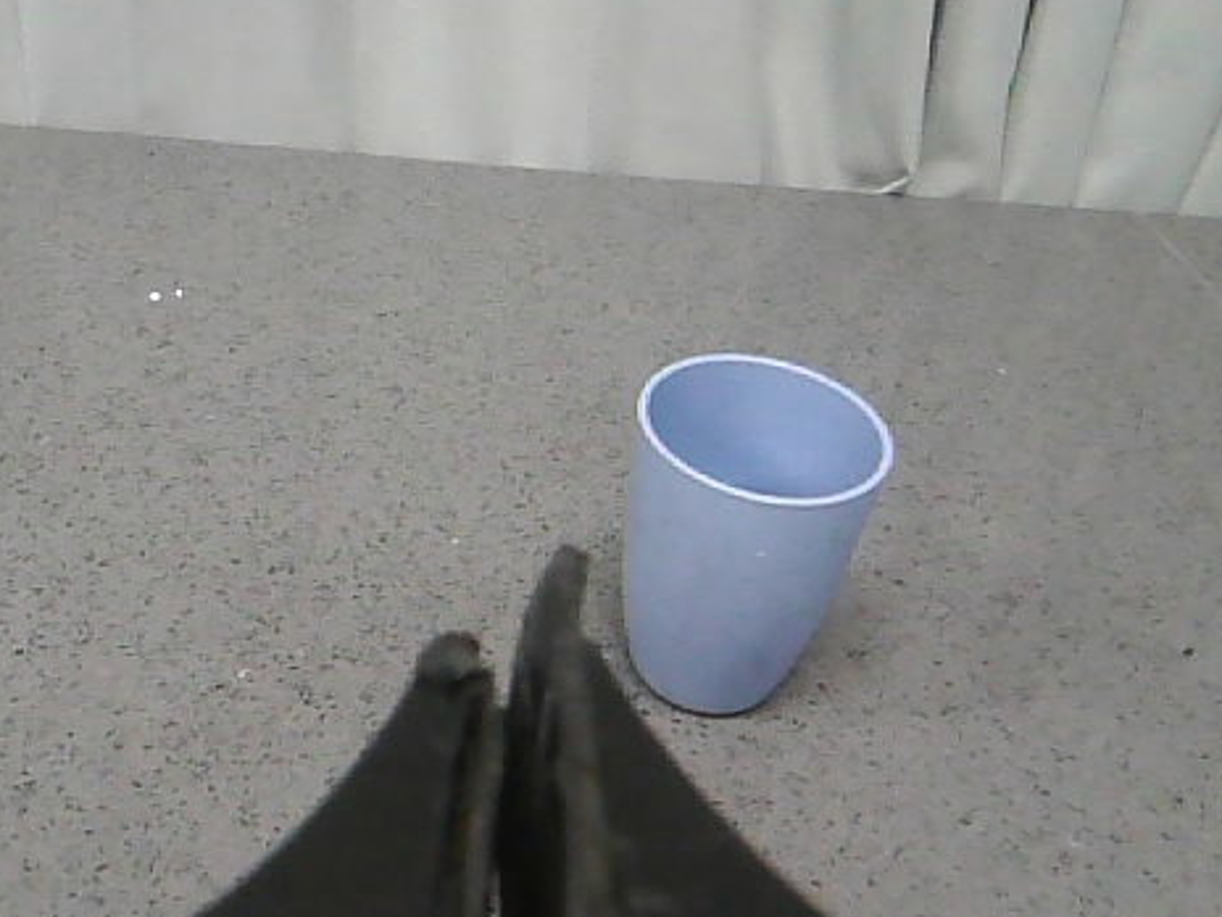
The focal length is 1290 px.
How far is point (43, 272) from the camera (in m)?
0.633
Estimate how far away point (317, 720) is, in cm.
42.4
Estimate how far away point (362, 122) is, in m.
0.770
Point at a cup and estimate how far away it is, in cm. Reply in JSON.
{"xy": [762, 467], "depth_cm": 44.8}
